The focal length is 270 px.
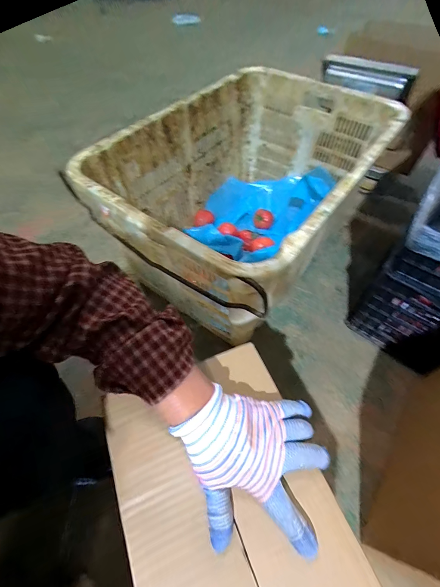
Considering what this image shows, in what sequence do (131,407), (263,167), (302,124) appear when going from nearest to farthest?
(131,407)
(302,124)
(263,167)

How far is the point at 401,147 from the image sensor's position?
2.947 feet

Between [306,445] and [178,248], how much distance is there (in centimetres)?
30.5

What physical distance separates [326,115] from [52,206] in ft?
3.44

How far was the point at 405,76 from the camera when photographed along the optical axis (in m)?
0.66

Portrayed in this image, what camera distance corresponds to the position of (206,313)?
623mm

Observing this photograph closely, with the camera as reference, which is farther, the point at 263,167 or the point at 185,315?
the point at 263,167

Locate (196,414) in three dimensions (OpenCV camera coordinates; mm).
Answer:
(-21, 110, 250)

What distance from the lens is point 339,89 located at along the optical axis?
0.70m

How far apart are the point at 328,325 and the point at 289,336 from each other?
0.385 feet

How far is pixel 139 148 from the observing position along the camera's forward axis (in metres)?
0.61

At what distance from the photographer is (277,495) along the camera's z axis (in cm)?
25.0

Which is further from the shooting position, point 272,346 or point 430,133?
point 430,133

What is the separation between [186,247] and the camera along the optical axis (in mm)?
404

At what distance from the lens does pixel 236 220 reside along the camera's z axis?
92.2 cm

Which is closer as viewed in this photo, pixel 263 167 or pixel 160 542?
pixel 160 542

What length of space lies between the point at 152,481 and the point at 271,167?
0.95 metres

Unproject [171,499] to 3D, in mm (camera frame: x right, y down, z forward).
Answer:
(-47, 201, 269)

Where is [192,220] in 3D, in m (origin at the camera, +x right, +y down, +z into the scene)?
(-0.090, -0.236, 0.895)

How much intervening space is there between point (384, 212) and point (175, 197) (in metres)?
0.78

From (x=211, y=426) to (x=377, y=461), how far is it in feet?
1.61

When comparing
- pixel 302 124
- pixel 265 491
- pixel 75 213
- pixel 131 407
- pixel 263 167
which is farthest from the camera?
pixel 75 213

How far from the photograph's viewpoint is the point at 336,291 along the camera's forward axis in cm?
80.6
